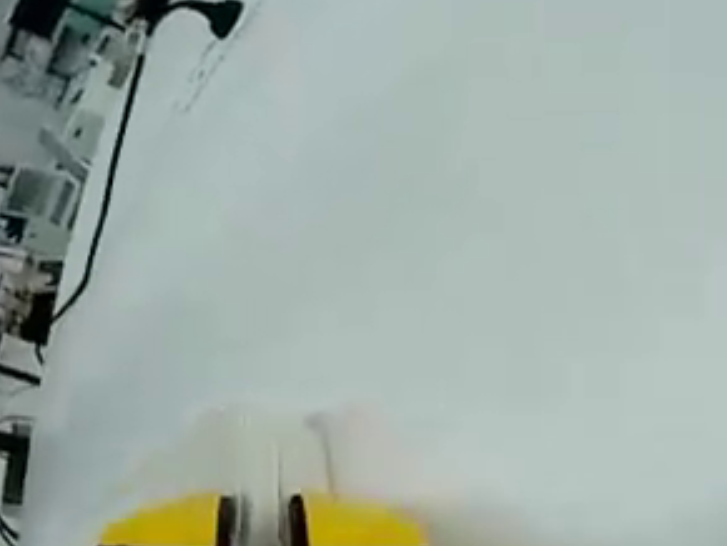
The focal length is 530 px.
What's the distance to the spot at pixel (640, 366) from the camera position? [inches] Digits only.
3.7
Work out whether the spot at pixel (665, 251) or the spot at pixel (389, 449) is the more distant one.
spot at pixel (389, 449)
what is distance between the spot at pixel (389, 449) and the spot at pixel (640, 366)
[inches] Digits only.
2.7
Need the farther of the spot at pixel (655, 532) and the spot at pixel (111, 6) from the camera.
spot at pixel (111, 6)
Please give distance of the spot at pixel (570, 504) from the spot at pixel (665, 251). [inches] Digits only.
2.1
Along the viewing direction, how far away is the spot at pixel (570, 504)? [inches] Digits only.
3.7
